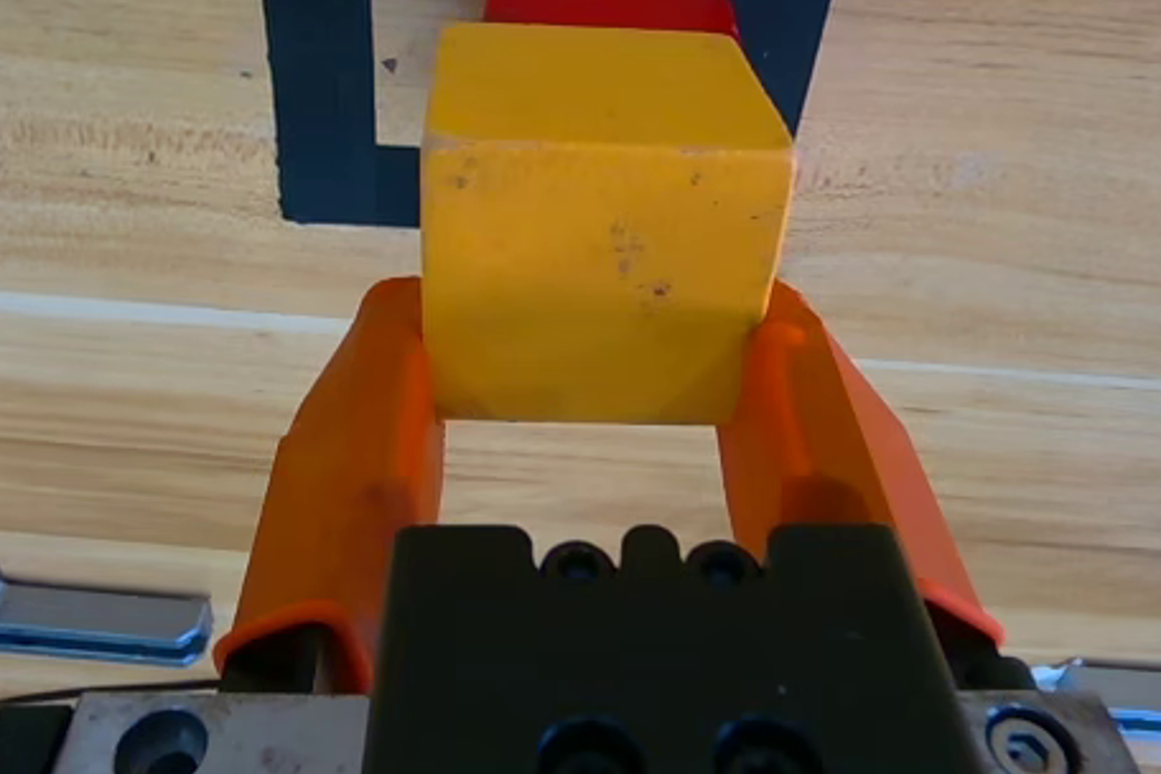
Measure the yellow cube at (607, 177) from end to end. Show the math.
Physical size ~ 5.4 cm
Edge pixels: (600, 422), (612, 30)
Apparent size = sqrt((612 - 600)**2 + (422 - 30)**2) = 392 px
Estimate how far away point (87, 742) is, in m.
0.078
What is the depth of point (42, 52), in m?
0.190
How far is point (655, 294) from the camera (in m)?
0.124
